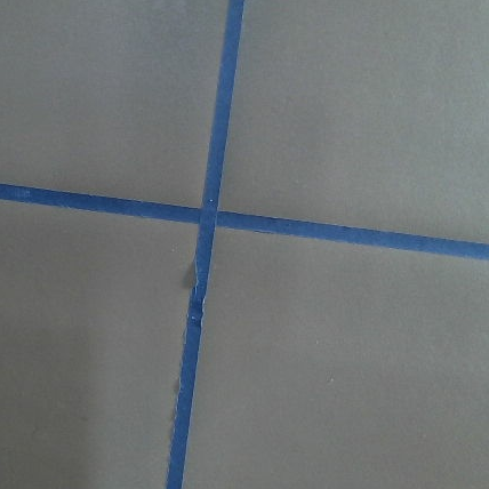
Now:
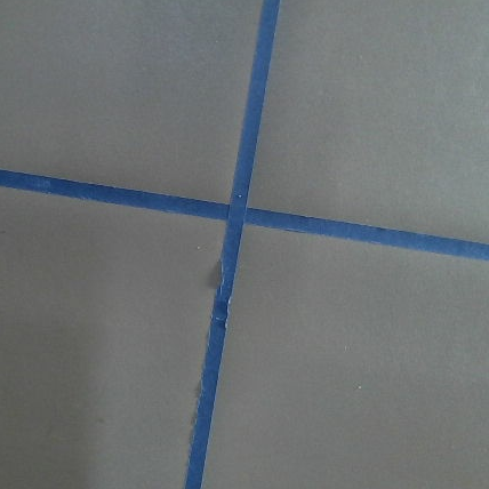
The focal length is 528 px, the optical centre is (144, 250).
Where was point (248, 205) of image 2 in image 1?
[219, 208]
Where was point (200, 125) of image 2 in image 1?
[171, 134]
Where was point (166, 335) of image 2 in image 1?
[144, 335]
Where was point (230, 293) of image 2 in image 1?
[204, 293]
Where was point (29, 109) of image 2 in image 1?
[8, 123]
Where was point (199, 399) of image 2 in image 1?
[178, 396]
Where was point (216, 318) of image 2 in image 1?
[192, 317]
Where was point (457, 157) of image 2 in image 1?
[416, 157]
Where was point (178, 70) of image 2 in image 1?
[149, 83]
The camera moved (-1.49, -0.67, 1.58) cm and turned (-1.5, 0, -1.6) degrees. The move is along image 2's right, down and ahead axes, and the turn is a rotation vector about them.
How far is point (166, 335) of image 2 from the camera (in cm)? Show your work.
Same point in image 1: (144, 335)
Lens distortion: small
Without the rotation = (144, 335) rotated by (1.5, 0, 1.6) degrees = (142, 321)
Parallax in x = 142 - 166 = -24 px
Pixels from centre = 142 - 144 = -2 px
Depth = (focal length * move right - pixels from centre * move ahead) / parallax = (528 * (-1.49) - (-2) * 1.58) / (-24) = (-786.72 - (-3.16)) / (-24) = -783.56 / (-24) = 32.6 cm
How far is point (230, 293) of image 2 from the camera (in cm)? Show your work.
Same point in image 1: (204, 293)
Lens distortion: small
Without the rotation = (204, 293) rotated by (1.5, 0, 1.6) degrees = (203, 281)
Parallax in x = 203 - 230 = -27 px
Pixels from centre = 203 - 144 = 59 px
Depth = (focal length * move right - pixels from centre * move ahead) / parallax = (528 * (-1.49) - 59 * 1.58) / (-27) = (-786.72 - 93.22) / (-27) = -879.94 / (-27) = 32.6 cm
